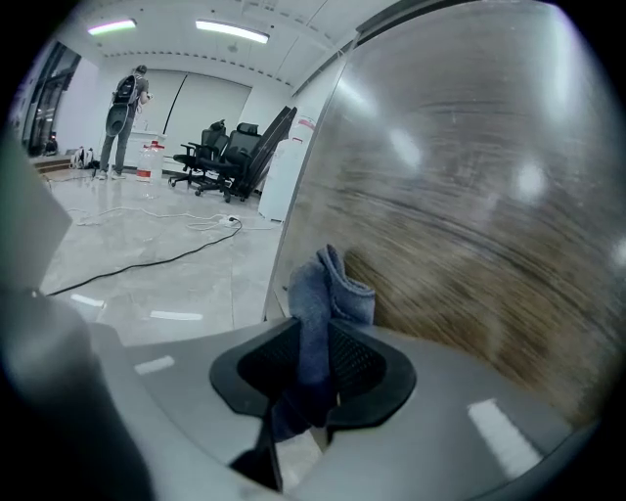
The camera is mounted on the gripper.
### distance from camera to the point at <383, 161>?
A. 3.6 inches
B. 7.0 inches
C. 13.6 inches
A

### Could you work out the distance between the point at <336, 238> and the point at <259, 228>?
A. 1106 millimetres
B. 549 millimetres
A

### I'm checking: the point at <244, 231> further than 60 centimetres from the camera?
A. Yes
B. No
A

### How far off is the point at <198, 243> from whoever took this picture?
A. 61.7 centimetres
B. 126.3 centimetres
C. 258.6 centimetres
A

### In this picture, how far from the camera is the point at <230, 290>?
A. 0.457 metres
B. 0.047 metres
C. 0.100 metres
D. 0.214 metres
A

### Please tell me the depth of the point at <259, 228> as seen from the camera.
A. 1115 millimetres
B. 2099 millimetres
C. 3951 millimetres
A

